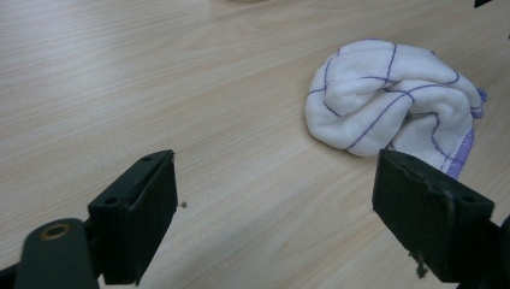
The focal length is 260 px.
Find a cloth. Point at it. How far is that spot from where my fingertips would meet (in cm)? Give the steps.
Where the fingertips would meet: at (277, 161), depth ≈ 11.4 cm
Cloth: at (390, 100), depth ≈ 16.4 cm
Forward = object depth − fingertip depth = 16.4 − 11.4 = 5.0 cm
Right of the fingertips ≈ 7.6 cm
Down from the fingertips ≈ -3.5 cm
Distance = √(forward² + right² + down²) = √(5.0² + 7.6² + (-3.5)²) = 9.7 cm
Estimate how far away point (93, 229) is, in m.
0.064
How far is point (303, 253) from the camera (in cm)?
13.7
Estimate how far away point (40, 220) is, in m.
0.126
